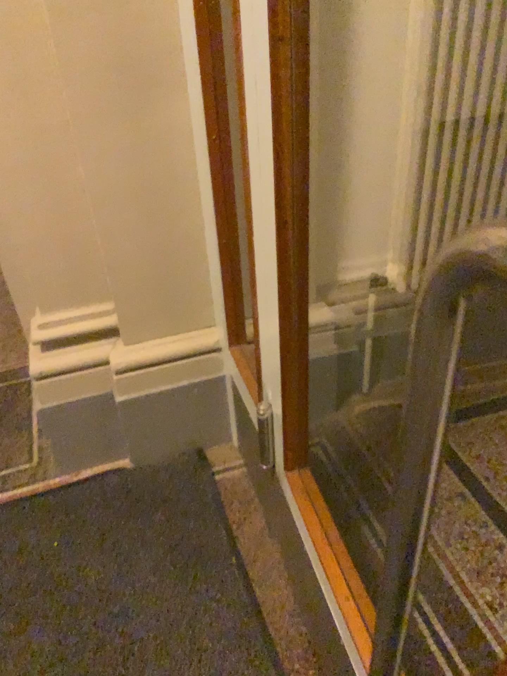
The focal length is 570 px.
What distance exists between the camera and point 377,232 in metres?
1.78

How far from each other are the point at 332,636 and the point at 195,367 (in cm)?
78

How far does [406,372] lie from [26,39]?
124 centimetres

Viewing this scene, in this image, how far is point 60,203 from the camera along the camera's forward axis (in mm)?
1403

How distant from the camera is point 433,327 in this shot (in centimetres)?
125

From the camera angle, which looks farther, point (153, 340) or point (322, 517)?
point (153, 340)

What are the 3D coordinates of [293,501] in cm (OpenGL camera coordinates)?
(8, -35, -117)

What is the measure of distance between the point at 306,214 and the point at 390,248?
38.6 inches

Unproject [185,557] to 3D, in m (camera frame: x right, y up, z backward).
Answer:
(-0.18, -0.61, -1.52)

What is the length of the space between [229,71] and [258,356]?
1.85ft

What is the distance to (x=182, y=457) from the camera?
5.88ft

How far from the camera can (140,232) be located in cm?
144

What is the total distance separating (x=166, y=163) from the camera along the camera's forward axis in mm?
1363

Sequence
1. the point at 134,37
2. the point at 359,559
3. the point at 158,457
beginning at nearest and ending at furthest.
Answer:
the point at 134,37 < the point at 359,559 < the point at 158,457

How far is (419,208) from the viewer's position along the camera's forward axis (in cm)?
167

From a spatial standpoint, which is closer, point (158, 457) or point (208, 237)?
point (208, 237)

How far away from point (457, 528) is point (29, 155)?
147cm

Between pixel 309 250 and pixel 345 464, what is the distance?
69 centimetres

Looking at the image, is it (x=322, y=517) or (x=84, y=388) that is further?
(x=84, y=388)

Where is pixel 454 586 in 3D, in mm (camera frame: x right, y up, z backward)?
(454, -575, -1277)

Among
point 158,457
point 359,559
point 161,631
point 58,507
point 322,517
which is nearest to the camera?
point 322,517

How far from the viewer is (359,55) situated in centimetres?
148

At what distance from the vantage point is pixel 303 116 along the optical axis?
0.81 meters
